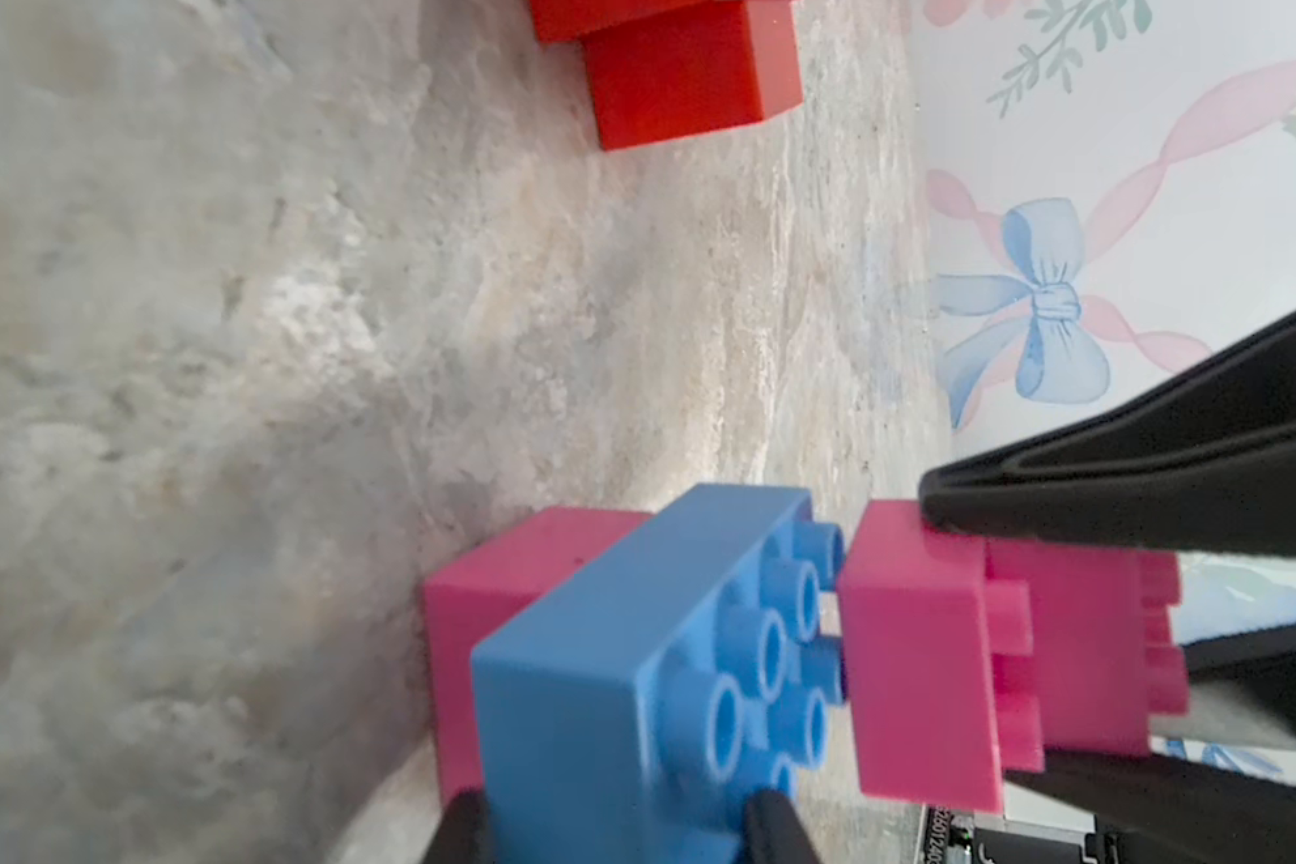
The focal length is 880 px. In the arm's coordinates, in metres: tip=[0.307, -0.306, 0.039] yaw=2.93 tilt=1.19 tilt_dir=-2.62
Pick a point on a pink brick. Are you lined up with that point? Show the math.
Pink brick: at (510, 570)
Where the gripper would land if lowered straight down: (446, 792)
Error right in the picture ≈ 0.005 m
Error up in the picture ≈ 0.025 m
Picture right, in the arm's axes = (cos(yaw), sin(yaw)) = (cos(2.93), sin(2.93)) = (-0.978, 0.210)
Picture up, in the arm's axes = (-sin(yaw), cos(yaw)) = (-0.210, -0.978)
Move = error right · picture right + error up · picture up = 0.005 · (-0.978, 0.210) + 0.025 · (-0.210, -0.978) = (-0.010, -0.023) m
Target = tip + move = (0.307, -0.306) + (-0.010, -0.023) = (0.297, -0.329) m
Length of the move = √((-0.010)² + (-0.023)²) = 0.025 m
Lined up (within 0.02 m)? 0.025 ≥ 0.02, so no
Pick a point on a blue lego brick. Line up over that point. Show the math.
Blue lego brick: at (658, 680)
Where the gripper would land if lowered straight down: (446, 792)
Error right in the picture ≈ -0.013 m, after correcting for the viewing angle (in raw pixels, the point is right of the landing spot)
Error up in the picture ≈ 0.017 m
Picture right, in the arm's axes = (cos(yaw), sin(yaw)) = (cos(2.93), sin(2.93)) = (-0.978, 0.210)
Picture up, in the arm's axes = (-sin(yaw), cos(yaw)) = (-0.210, -0.978)
Move = error right · picture right + error up · picture up = -0.013 · (-0.978, 0.210) + 0.017 · (-0.210, -0.978) = (0.009, -0.019) m
Target = tip + move = (0.307, -0.306) + (0.009, -0.019) = (0.316, -0.325) m
Length of the move = √(0.009² + (-0.019)²) = 0.021 m
Lined up before moving (within 0.02 m)? 0.021 ≥ 0.02, so no
